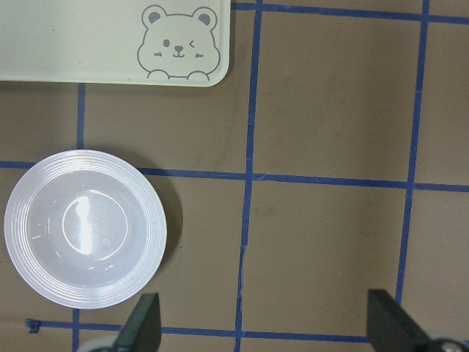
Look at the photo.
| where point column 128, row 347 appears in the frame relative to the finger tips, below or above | Below. |
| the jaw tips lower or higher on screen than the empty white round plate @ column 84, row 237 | Lower. |
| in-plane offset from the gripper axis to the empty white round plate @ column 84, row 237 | Left 23.5 cm; down 6.3 cm. |
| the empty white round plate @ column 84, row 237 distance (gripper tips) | 41.1 cm. |
